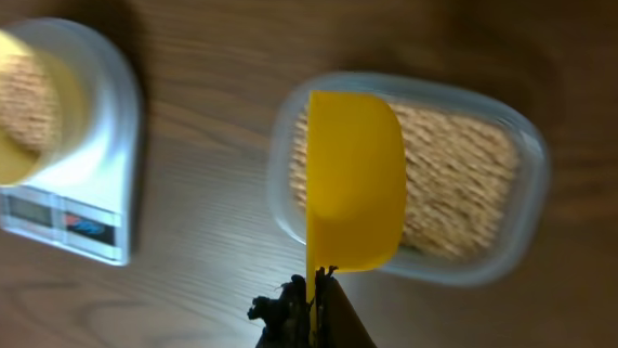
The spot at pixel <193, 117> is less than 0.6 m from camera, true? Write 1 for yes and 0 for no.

1

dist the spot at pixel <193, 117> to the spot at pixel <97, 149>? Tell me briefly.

Straight line: 0.086 m.

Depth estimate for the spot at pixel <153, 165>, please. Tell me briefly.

Its depth is about 0.332 m.

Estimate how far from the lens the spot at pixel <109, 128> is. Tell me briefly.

Looks like 0.294 m.

